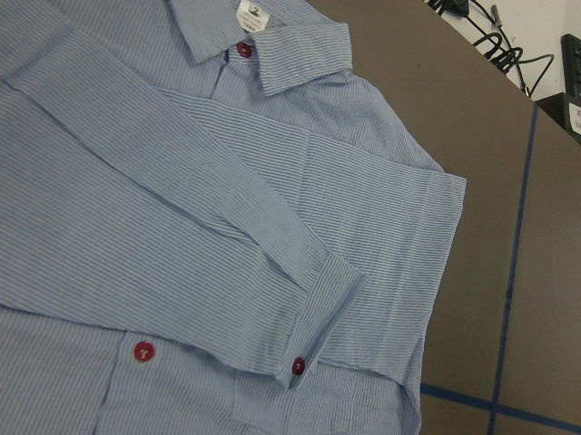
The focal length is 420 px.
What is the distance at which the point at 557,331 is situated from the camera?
21.68 inches

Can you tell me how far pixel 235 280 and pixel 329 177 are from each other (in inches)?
4.94

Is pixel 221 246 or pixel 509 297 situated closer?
pixel 221 246

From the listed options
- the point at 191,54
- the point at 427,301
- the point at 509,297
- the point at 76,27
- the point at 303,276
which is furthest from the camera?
the point at 509,297

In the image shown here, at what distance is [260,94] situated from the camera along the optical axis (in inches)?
13.54

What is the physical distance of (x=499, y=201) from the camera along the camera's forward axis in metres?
0.51

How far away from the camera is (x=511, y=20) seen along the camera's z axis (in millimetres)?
764

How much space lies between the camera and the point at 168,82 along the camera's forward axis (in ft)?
0.99

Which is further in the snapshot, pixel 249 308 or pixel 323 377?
pixel 323 377

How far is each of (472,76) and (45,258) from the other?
484mm

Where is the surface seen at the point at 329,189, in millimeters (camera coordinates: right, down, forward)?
(33, -26, 368)

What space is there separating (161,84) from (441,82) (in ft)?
1.04

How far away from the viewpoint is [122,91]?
0.28m

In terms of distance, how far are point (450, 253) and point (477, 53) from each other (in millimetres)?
254

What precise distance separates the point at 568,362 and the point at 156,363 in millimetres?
546

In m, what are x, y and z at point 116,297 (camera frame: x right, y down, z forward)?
(-0.110, 0.049, 0.265)

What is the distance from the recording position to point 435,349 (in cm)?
42.4

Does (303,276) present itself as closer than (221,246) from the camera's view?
No

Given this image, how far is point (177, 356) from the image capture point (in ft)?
0.93

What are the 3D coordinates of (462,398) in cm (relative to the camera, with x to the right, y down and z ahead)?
(17.8, 18.6, 43.8)

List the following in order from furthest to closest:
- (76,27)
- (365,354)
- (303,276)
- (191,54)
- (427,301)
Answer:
(427,301) → (365,354) → (303,276) → (191,54) → (76,27)

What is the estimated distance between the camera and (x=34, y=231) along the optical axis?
0.808ft

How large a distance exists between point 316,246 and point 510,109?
362 millimetres
